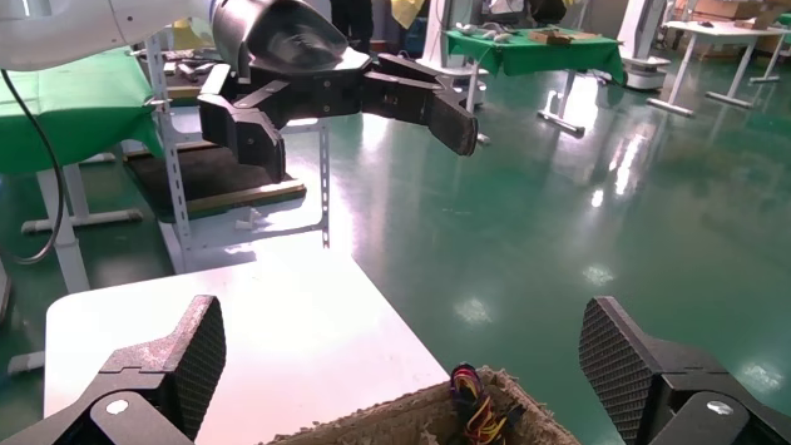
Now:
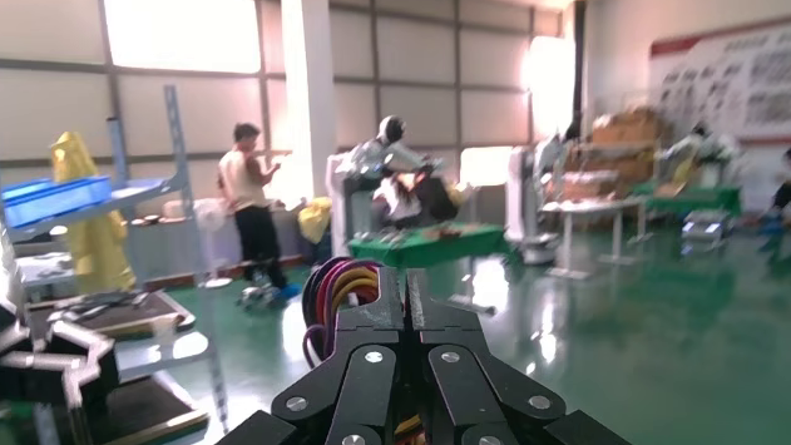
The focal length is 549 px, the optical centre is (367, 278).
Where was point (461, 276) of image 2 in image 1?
[557, 90]
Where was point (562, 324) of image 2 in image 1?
[644, 159]
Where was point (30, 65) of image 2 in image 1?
out of view
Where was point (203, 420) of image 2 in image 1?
[301, 190]
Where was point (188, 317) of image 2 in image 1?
hidden
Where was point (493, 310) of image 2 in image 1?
[581, 132]
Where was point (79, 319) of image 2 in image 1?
[193, 72]
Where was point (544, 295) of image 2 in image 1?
[637, 125]
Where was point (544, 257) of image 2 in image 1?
[650, 82]
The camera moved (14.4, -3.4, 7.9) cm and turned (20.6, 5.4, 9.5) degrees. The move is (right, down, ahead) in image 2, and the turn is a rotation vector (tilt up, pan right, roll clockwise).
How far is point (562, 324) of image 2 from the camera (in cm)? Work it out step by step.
In image 1: (644, 159)
Lens distortion: small
With the camera's turn undone = (644, 159) rotated by (-20.6, -5.4, -9.5) degrees = (570, 321)
Parallax in x = 570 - 562 = 8 px, too small to triangulate
Depth by eye ~ 432.2 cm
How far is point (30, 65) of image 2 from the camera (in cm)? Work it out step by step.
In image 1: out of view, so can't triangulate
Depth by eye ~ 568.9 cm
